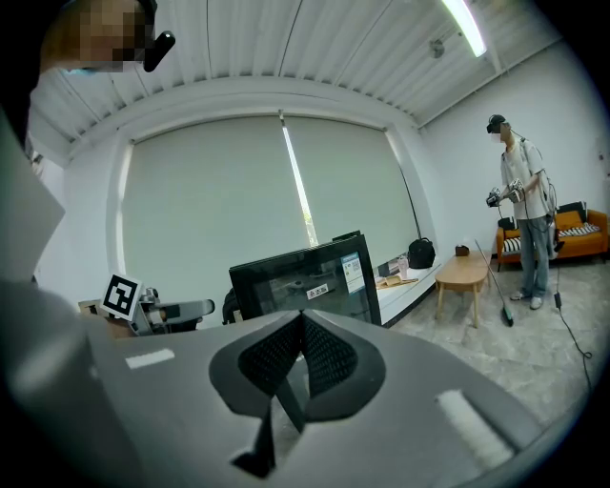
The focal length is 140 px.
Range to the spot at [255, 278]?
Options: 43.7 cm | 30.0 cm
30.0 cm
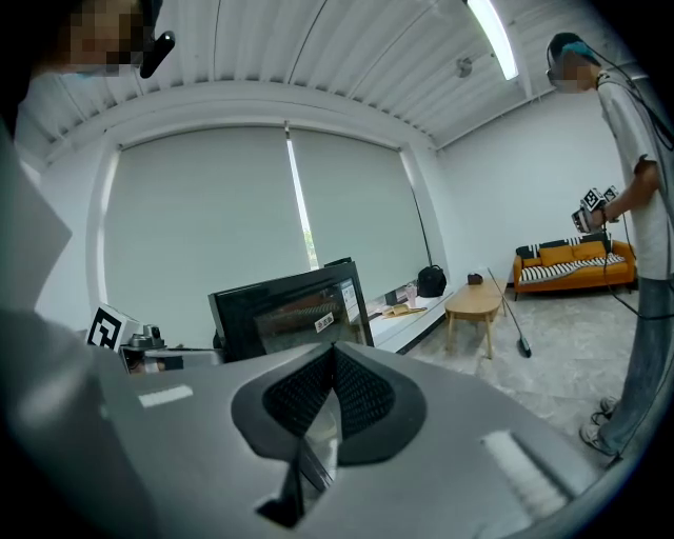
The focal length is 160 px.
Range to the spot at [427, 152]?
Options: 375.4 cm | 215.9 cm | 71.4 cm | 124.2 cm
215.9 cm
